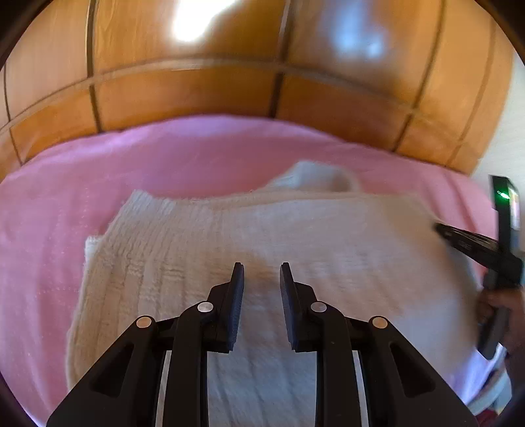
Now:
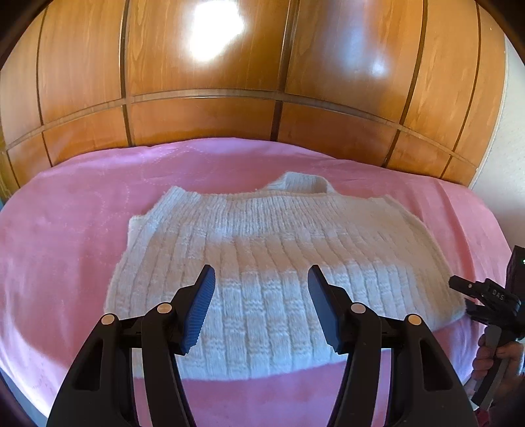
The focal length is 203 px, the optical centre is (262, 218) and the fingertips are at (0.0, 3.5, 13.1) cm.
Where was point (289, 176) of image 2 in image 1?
[302, 167]
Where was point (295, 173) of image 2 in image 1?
[310, 163]
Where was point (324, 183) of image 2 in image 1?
[346, 178]
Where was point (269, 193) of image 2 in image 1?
[277, 196]
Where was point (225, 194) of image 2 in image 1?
[212, 198]
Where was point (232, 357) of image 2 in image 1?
out of view
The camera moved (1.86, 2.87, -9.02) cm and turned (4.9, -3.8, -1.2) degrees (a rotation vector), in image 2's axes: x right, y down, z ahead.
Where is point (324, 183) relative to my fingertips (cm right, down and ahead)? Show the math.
In image 1: (346, 178)
Lens distortion: small
Without the rotation = (346, 178) rotated by (-4.9, 3.8, 1.2) degrees = (362, 197)
Shift in x = 362 - 324 = 38 px
Pixels from centre = 362 - 262 = 100 px
Depth = (focal length * move right - pixels from centre * move ahead) / shift = (203 * 1.86 - 100 * (-9.02)) / 38 = (377.58 - (-902)) / 38 = 1279.58 / 38 = 33.7 cm
Right of the camera: about 10.8 cm
Down from the camera: about -6.0 cm
From the fingertips = (right, down, depth) - fingertips = (10.8, -6.0, 33.7) - (0.0, 3.5, 13.1) = (10.8, -9.5, 20.6) cm
Between the fingers? no
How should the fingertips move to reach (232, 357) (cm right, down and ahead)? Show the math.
In image 1: out of view, so can't triangulate
Estimated depth: about 13.7 cm
Right of the camera: about -2.5 cm
Down from the camera: about 11.4 cm
From the fingertips = (right, down, depth) - fingertips = (-2.5, 11.4, 13.7) - (0.0, 3.5, 13.1) = (-2.5, 7.9, 0.6) cm
Between the fingers? no
